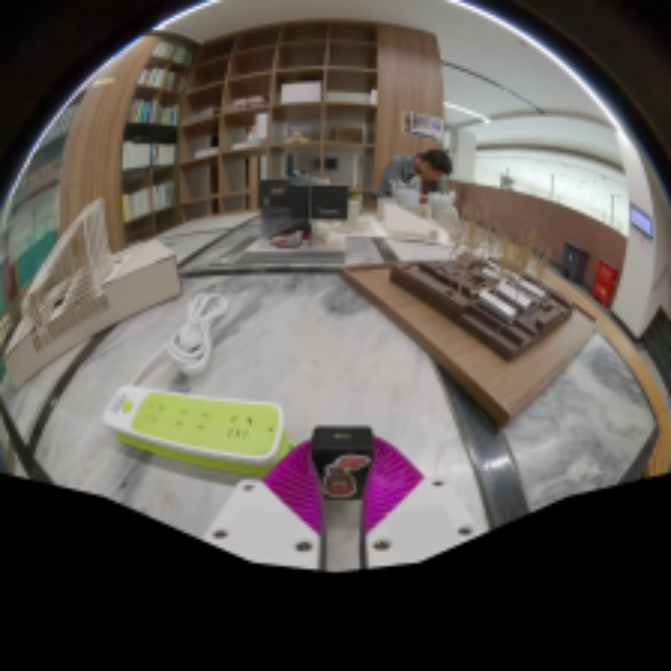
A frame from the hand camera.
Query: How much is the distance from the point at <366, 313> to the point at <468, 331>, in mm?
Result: about 164mm
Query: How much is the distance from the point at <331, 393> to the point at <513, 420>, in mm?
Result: about 212mm
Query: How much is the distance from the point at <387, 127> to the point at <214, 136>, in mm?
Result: about 2319mm
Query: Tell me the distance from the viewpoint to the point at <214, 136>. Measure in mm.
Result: about 2460mm
